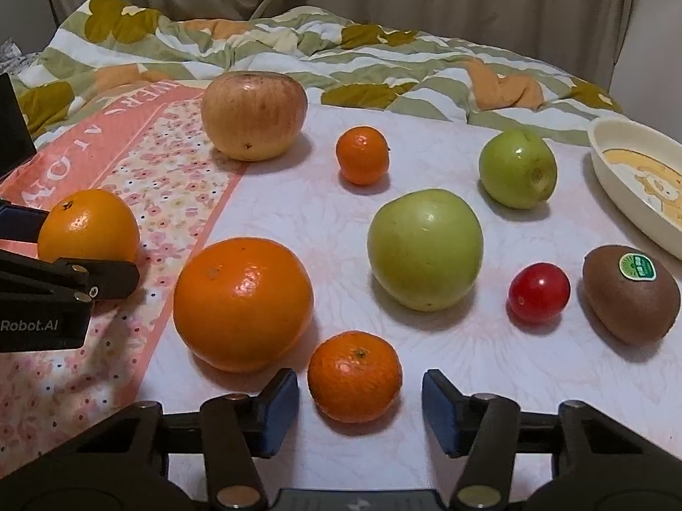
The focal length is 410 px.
Q1. What's the actual width across the tangerine at pixel (242, 298)?
A1. Just about 5.6 cm.

Q2. How about the small orange at pixel (356, 375), does it exceed 5 cm across?
A2. No

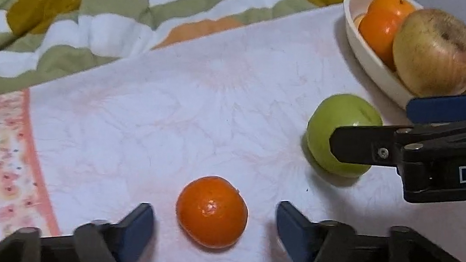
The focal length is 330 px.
Q3. What's the actual width across the small orange mandarin at pixel (212, 212)?
A3. Just about 3.7 cm.

